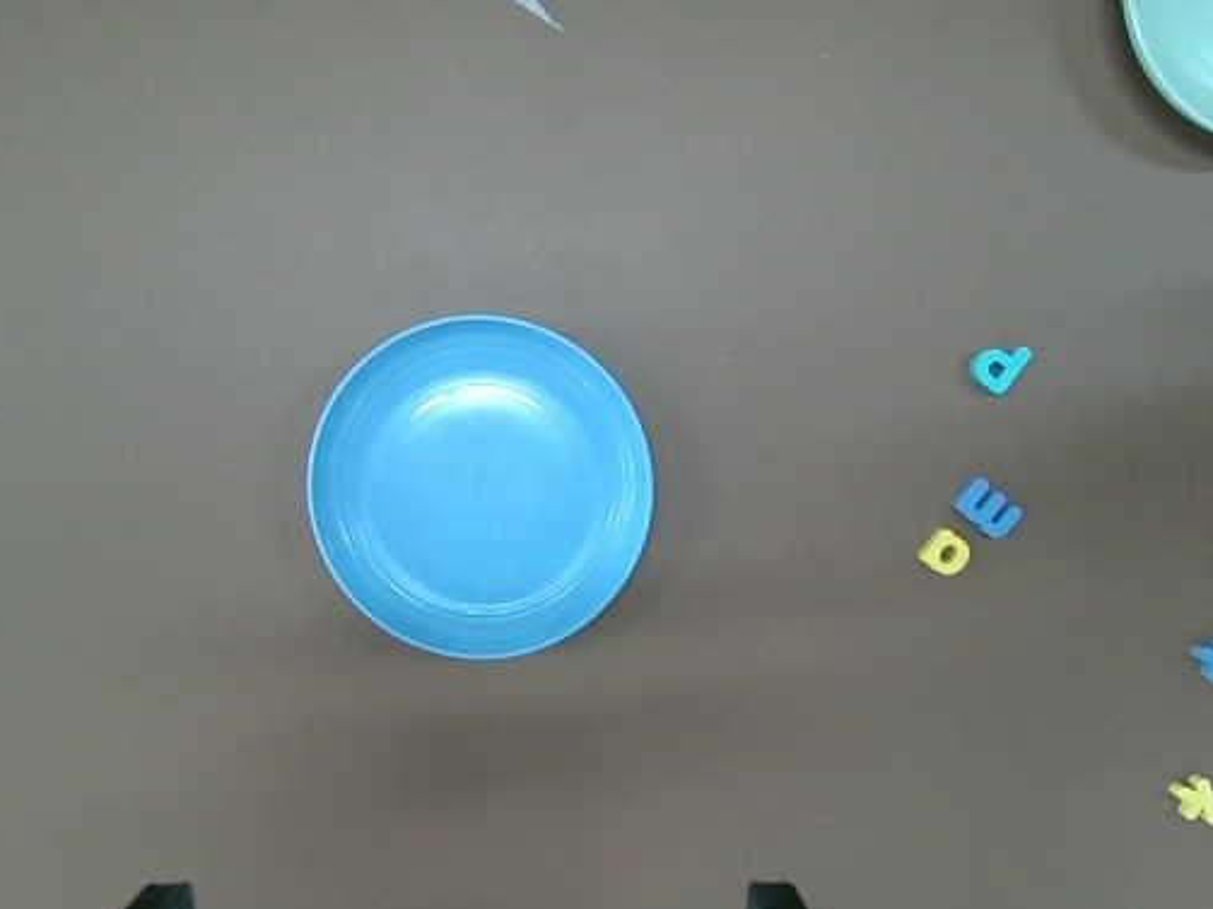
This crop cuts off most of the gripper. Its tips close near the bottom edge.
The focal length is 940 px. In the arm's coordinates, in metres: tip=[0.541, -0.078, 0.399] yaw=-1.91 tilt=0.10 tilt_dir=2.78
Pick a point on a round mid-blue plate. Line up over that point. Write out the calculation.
Round mid-blue plate: at (481, 473)
Going straight down, the gripper lands at: (517, 529)
Offset right in the picture ≈ -0.020 m
Offset up in the picture ≈ 0.033 m
Picture right, in the arm's axes = (cos(yaw), sin(yaw)) = (cos(-1.91), sin(-1.91)) = (-0.333, -0.943)
Picture up, in the arm's axes = (-sin(yaw), cos(yaw)) = (0.943, -0.333)
Move = offset right × picture right + offset up × picture up = -0.020 × (-0.333, -0.943) + 0.033 × (0.943, -0.333) = (0.038, 0.008) m
Target = tip + move = (0.541, -0.078) + (0.038, 0.008) = (0.579, -0.070) m
Length of the move = √(0.038² + 0.008²) = 0.039 m
Already lined up (within 0.02 m)? 0.039 ≥ 0.02, so no
